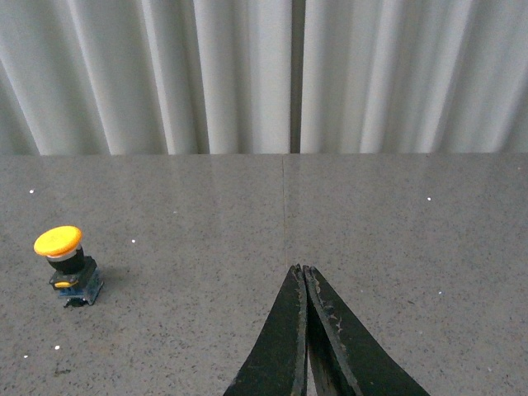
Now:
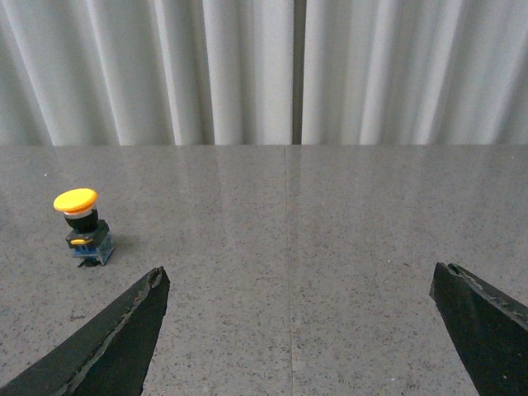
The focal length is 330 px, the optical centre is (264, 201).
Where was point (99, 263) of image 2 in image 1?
[86, 303]
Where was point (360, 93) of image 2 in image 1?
[361, 99]
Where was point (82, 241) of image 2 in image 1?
[66, 284]
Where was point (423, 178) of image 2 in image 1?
[427, 194]
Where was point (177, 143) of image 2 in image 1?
[170, 152]
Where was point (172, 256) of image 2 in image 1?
[164, 293]
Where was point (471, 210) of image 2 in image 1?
[477, 234]
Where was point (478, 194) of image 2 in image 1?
[484, 213]
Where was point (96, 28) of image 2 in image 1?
[81, 32]
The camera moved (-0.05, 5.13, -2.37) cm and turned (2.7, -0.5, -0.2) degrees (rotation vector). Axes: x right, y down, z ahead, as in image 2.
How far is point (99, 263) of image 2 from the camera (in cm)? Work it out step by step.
Same point in image 1: (86, 303)
Lens distortion: small
Corrected for the turn = (86, 303) rotated by (-2.7, 0.5, 0.2) degrees = (87, 319)
Parallax in y = 319 - 263 = 56 px
Pixels from centre = 319 - 201 = 118 px
Depth = (focal length * move down - pixels from centre * move ahead) / parallax = (330 * 5.13 - 118 * (-2.37)) / 56 = (1692.9 - (-279.66)) / 56 = 1972.56 / 56 = 35.2 cm
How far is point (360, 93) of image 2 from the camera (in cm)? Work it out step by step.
Same point in image 1: (361, 99)
Lens distortion: small
Corrected for the turn = (361, 99) rotated by (-2.7, 0.5, 0.2) degrees = (363, 116)
Parallax in y = 116 - 93 = 23 px
Pixels from centre = 116 - 201 = -85 px
Depth = (focal length * move down - pixels from centre * move ahead) / parallax = (330 * 5.13 - (-85) * (-2.37)) / 23 = (1692.9 - 201.45) / 23 = 1491.45 / 23 = 64.8 cm
